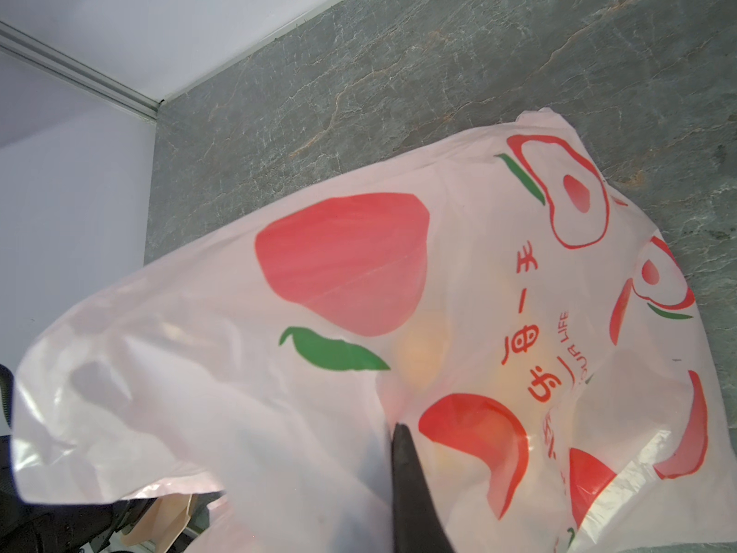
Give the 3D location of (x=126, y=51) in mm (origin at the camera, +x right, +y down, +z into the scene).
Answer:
(-437, -382, 583)

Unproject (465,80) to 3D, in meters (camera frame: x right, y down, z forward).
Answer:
(0.105, -0.196, 0.320)

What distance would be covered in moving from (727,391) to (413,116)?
0.350m

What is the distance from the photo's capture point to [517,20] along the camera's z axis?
0.296m

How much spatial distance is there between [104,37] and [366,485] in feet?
2.586

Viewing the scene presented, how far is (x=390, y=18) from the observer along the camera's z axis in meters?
0.380

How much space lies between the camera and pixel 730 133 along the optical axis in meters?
0.208

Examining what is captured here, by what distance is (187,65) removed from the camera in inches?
23.67

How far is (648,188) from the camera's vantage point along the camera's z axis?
0.761 feet

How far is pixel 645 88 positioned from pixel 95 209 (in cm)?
88.1

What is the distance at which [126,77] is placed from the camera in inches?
25.42

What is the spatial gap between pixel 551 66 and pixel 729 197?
17.4cm

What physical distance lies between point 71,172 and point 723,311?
947mm

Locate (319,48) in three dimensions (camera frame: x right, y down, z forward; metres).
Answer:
(-0.069, -0.307, 0.443)

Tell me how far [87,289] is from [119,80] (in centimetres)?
39.9

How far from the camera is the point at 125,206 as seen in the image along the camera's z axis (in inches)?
27.44

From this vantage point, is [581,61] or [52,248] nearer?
[581,61]

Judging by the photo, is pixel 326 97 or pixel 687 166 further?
pixel 326 97

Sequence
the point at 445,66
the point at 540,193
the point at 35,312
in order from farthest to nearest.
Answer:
1. the point at 35,312
2. the point at 445,66
3. the point at 540,193

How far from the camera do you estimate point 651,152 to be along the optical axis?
0.761 ft

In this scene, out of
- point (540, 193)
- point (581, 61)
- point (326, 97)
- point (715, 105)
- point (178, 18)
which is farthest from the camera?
point (178, 18)

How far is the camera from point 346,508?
0.073m

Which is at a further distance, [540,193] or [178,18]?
[178,18]
